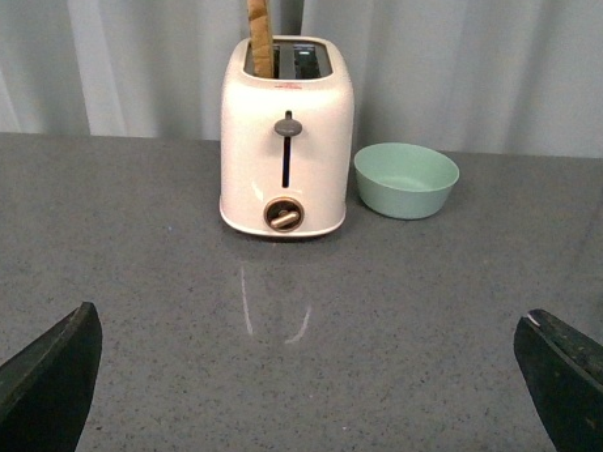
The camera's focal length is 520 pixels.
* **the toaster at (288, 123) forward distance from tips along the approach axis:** 35 cm
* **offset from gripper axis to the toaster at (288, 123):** 2 cm to the right, 9 cm down
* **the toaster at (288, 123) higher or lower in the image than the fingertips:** higher
